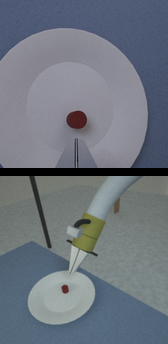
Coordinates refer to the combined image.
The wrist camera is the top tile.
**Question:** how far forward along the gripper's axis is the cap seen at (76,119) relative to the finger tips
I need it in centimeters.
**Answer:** 6.3 cm.

